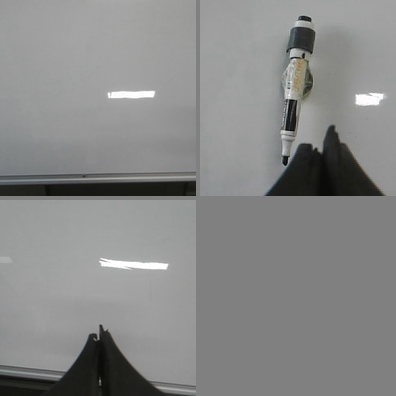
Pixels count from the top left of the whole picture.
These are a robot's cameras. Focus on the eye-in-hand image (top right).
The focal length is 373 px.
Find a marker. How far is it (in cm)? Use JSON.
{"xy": [294, 90], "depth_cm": 34.0}
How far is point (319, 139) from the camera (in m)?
0.36
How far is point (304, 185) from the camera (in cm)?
9.4
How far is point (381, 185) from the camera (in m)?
0.36
